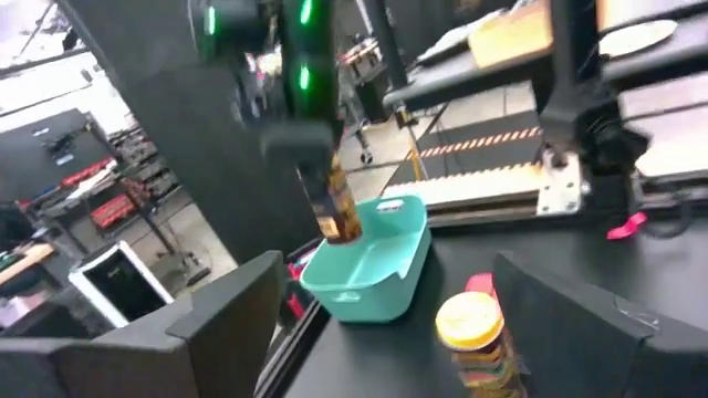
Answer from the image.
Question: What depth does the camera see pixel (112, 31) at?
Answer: roughly 127.7 cm

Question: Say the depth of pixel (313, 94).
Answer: roughly 35.4 cm

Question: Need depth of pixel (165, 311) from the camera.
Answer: roughly 6.7 cm

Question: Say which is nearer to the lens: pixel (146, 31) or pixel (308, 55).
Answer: pixel (308, 55)

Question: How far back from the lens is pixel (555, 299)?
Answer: roughly 7.7 cm

